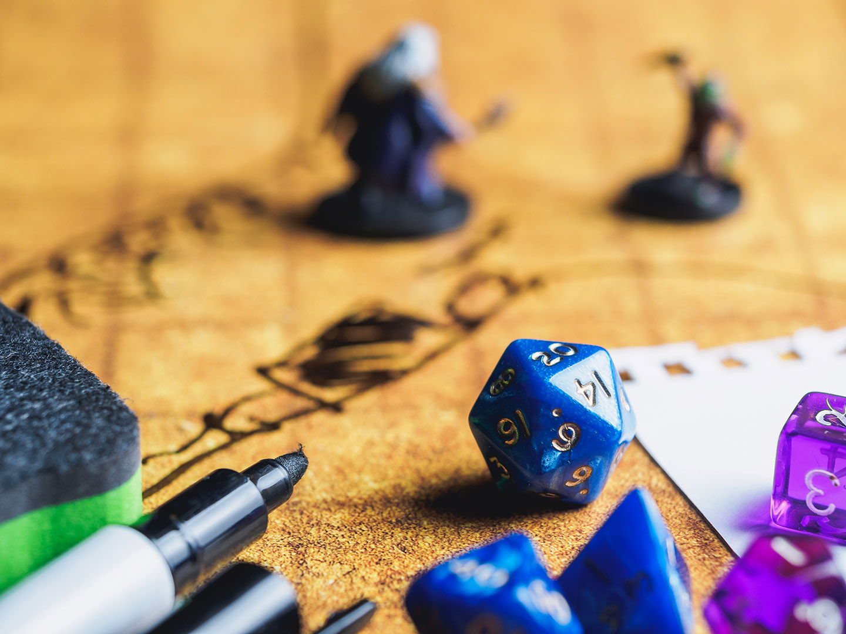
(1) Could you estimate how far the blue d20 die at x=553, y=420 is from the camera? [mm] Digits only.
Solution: 162
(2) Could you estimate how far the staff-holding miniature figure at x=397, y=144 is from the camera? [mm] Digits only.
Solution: 228
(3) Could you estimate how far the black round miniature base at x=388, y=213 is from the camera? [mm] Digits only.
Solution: 231
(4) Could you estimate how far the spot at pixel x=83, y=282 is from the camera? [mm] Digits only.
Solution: 215
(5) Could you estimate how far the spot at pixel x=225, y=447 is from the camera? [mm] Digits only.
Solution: 180
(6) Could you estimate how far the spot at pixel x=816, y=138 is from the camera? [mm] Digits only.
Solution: 262
